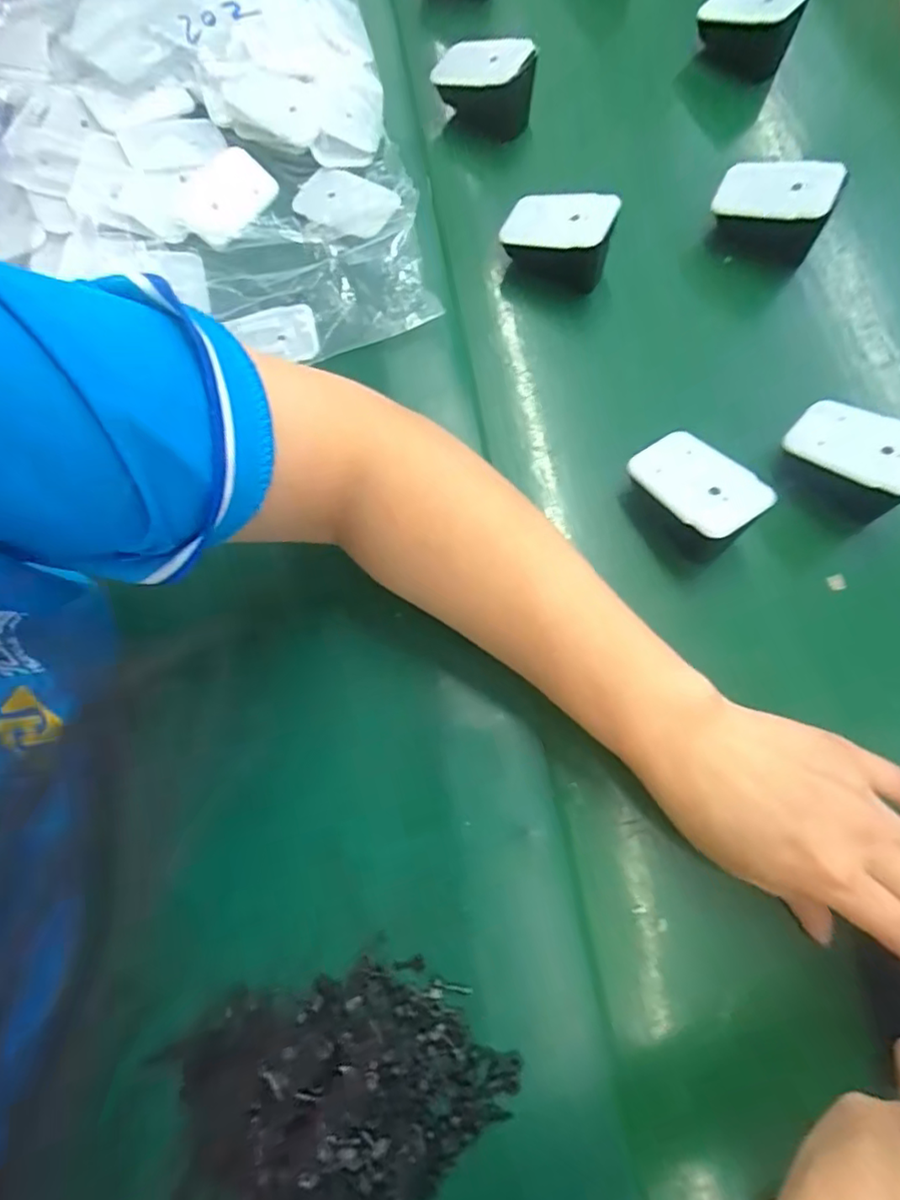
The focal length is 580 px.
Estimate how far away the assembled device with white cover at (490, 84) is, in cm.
42.3
